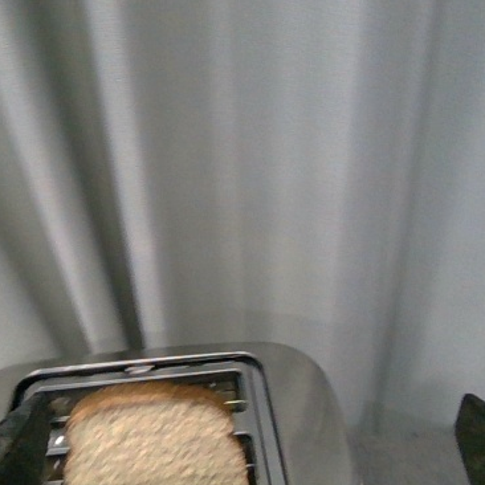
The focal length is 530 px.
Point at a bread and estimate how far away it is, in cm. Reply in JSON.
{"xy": [158, 447], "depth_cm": 31.3}
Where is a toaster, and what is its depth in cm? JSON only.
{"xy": [306, 455], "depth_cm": 30.5}
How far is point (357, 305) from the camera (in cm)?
44.0
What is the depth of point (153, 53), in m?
0.330
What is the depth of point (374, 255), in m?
0.419
